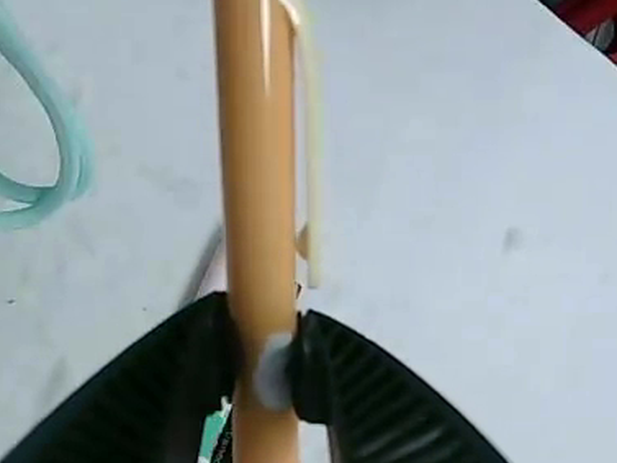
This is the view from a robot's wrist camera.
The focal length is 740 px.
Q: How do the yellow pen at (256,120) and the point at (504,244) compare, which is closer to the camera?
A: yellow pen at (256,120)
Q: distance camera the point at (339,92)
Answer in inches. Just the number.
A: 15.4
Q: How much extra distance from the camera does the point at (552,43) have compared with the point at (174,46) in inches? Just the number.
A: 4.0
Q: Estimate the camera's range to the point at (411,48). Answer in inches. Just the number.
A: 16.5
